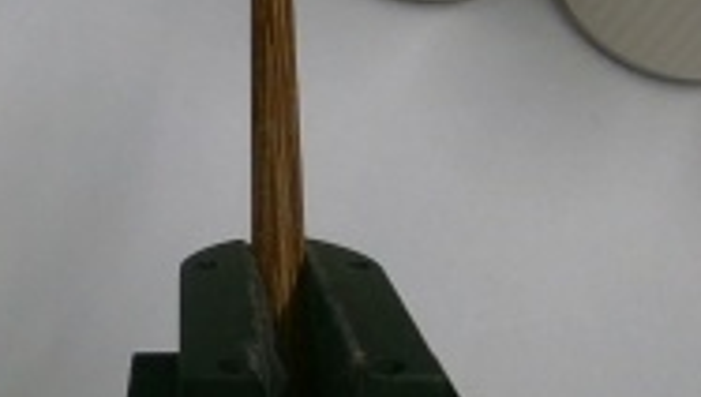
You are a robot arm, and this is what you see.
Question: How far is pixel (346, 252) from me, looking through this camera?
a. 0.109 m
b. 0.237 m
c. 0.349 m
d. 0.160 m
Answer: a.

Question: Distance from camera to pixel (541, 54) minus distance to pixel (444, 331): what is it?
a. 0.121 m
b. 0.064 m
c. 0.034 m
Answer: b.

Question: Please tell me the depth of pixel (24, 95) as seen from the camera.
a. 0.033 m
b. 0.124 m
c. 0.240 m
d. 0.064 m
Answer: c.

